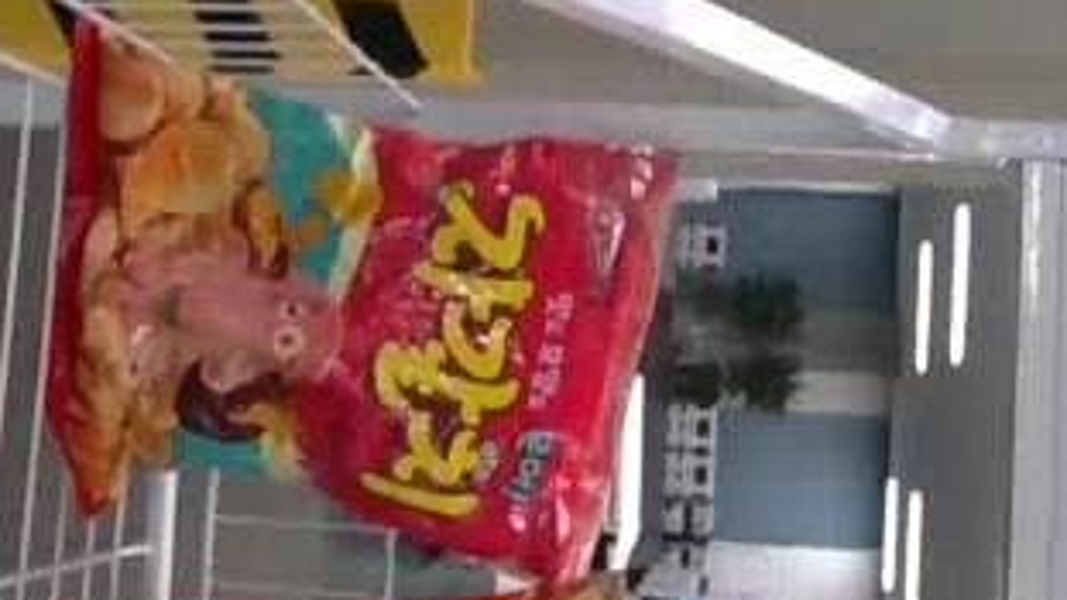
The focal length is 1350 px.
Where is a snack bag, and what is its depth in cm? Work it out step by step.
Position in the image: (385, 313)
Edges: (64, 263), (637, 356)
Size in pixels = √((637 - 64)² + (356 - 263)²) = 580 px
True size ≈ 20.6 cm
Depth = focal length · true size / size in pixels = 1350 · 20.6 / 580 = 47.9 cm
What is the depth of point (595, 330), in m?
0.50
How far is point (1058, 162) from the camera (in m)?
0.52
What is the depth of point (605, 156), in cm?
51.7
